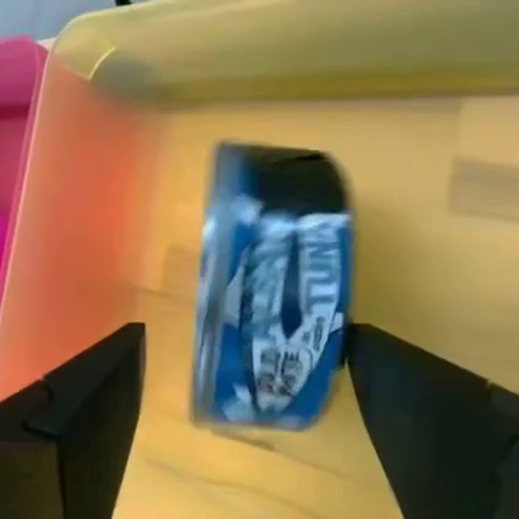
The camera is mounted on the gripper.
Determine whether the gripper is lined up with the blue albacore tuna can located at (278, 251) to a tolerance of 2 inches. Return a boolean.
true
